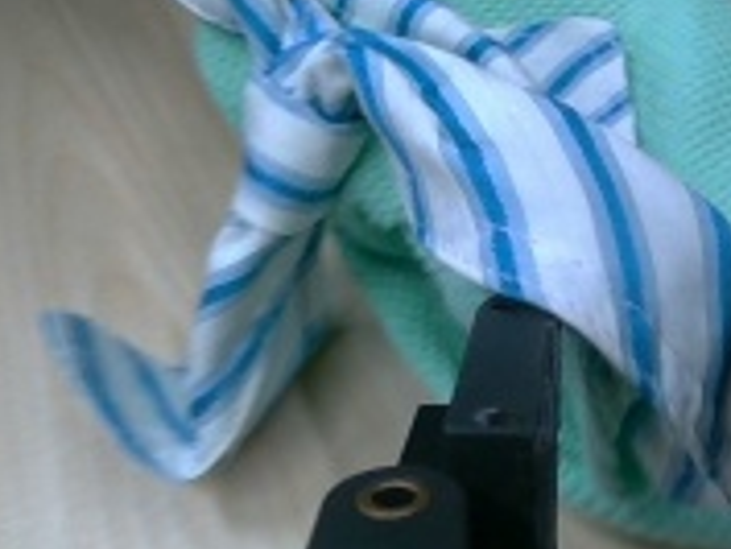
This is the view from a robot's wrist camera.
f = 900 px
Q1. What's the distance to the spot at pixel (481,6) from the camera position?
A1. approx. 18.8 centimetres

Q2. Locate a striped cloth and estimate the distance from the camera (cm).
A2. (518,183), 9.2 centimetres

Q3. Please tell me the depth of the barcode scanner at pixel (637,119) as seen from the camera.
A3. This photo doesn't show any barcode scanner.

